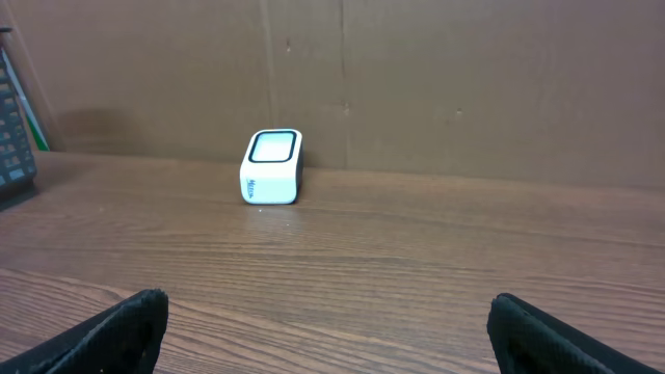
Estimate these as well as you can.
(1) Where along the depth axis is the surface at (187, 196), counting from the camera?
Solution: Approximately 57.9 cm.
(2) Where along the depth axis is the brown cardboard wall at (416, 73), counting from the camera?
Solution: Approximately 54.5 cm.
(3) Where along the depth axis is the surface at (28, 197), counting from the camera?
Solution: Approximately 60.7 cm.
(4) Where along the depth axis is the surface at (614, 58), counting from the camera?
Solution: Approximately 46.3 cm.
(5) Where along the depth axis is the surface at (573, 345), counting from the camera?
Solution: Approximately 6.4 cm.
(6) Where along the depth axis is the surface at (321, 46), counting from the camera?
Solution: Approximately 57.1 cm.
